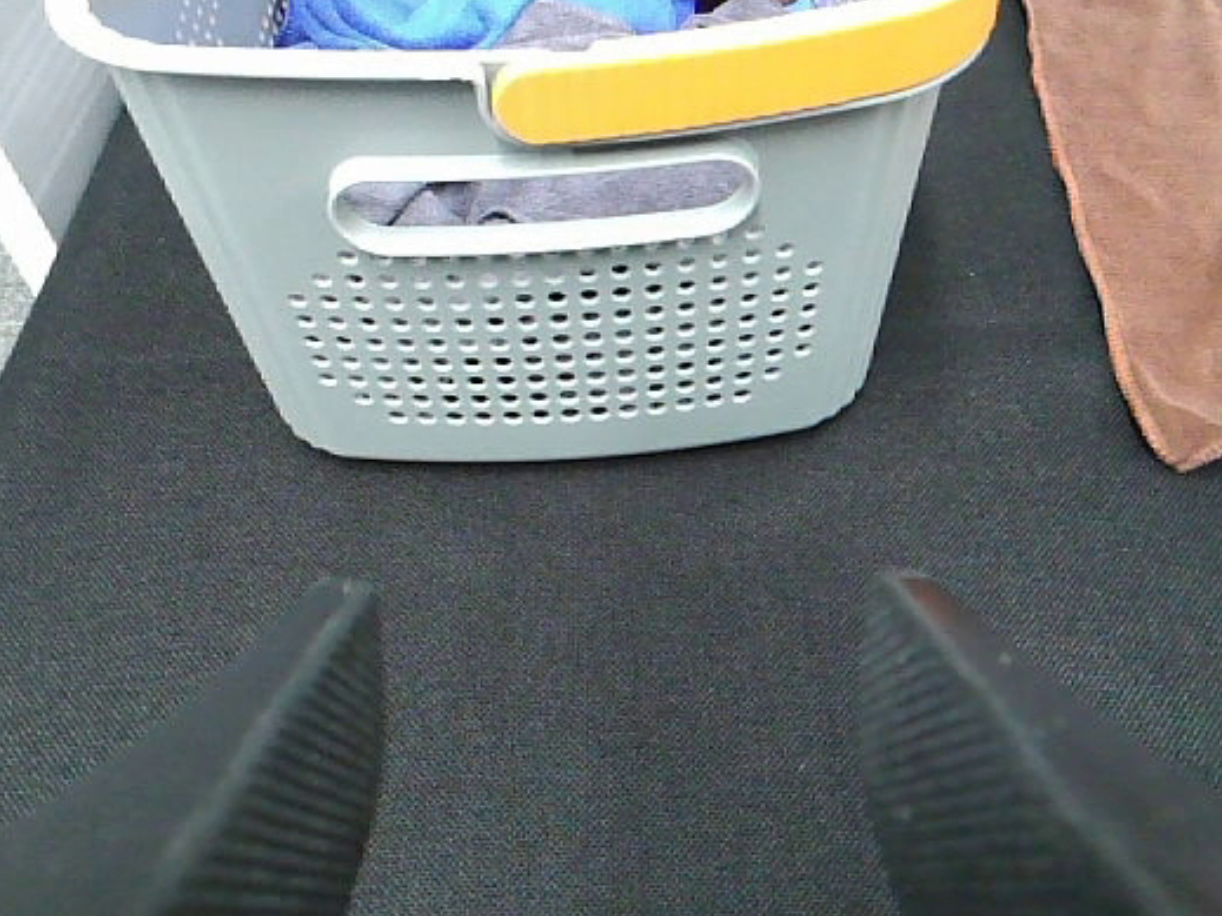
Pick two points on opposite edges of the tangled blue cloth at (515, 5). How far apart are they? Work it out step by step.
Actual size ≈ 18.4 cm
Opposite edges: (288, 8), (695, 3)
Size in pixels = √((695 - 288)² + (8 - 3)²) = 407 px
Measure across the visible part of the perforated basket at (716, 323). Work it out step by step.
Actual size ≈ 22.3 cm
Opposite edges: (151, 150), (921, 150)
Size in pixels = 921 - 151 = 770 px
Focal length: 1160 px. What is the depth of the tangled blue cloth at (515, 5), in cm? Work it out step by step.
Distance = focal length × actual size / size in pixels = 1160 × 18.4 / 407 = 52.4 cm
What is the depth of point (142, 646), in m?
0.397
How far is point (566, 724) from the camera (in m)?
0.372
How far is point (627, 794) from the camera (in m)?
0.357
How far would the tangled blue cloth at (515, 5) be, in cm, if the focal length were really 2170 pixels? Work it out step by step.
Distance = focal length × actual size / size in pixels = 2170 × 18.4 / 407 = 98.1 cm
